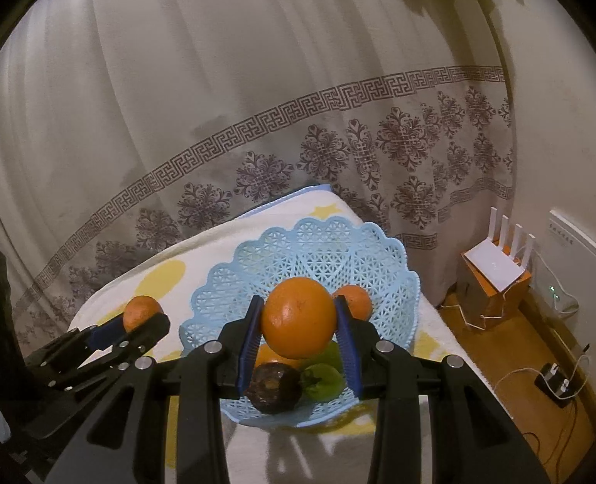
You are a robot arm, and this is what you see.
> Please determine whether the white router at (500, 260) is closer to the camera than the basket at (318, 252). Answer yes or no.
No.
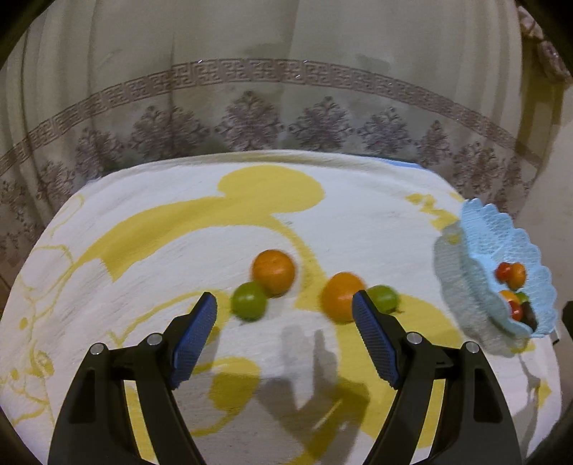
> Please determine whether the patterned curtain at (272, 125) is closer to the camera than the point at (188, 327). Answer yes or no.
No.
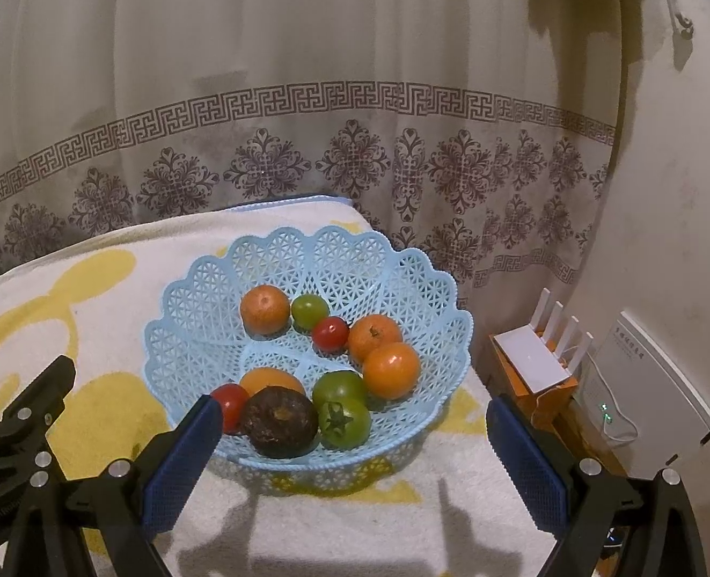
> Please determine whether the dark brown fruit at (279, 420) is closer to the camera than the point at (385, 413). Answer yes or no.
Yes.
